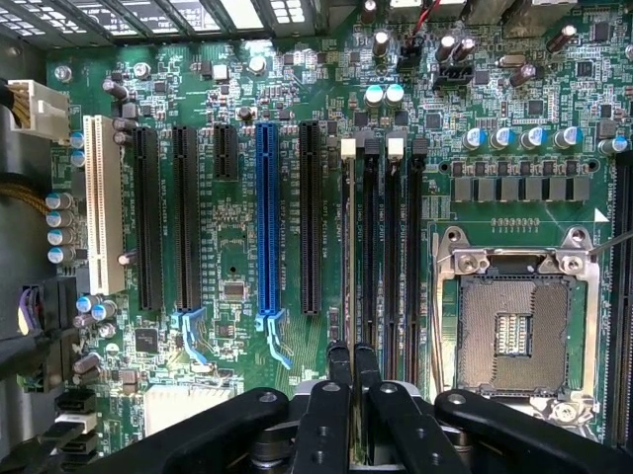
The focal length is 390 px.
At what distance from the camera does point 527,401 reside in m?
0.18

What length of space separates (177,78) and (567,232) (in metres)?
0.20

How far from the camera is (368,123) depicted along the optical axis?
18.4 cm

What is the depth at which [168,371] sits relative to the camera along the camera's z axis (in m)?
0.20

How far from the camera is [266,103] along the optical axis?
187 mm

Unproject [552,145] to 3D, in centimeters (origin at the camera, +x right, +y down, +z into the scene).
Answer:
(10.8, -4.4, 17.7)

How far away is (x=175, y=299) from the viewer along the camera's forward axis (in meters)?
0.20

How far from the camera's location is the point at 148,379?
0.667ft

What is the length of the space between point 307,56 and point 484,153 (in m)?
0.10

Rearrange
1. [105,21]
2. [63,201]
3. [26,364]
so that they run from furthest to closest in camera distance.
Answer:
1. [63,201]
2. [105,21]
3. [26,364]

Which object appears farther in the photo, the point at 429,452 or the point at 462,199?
the point at 462,199

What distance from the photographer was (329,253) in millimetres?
189

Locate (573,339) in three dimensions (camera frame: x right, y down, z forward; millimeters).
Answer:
(121, 46, 181)

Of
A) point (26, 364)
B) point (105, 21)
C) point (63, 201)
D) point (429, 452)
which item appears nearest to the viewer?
point (429, 452)

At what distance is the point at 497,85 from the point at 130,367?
230 mm

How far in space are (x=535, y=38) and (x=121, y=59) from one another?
0.20 meters

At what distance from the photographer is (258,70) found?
7.33 inches

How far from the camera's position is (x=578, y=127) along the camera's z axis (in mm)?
168

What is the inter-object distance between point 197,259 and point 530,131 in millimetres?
166

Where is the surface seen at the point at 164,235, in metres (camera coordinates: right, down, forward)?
(-0.076, -0.003, 0.196)

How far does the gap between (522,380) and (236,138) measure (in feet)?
0.59

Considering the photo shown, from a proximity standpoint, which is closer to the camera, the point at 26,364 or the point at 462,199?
the point at 26,364

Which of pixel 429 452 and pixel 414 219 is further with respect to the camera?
pixel 414 219
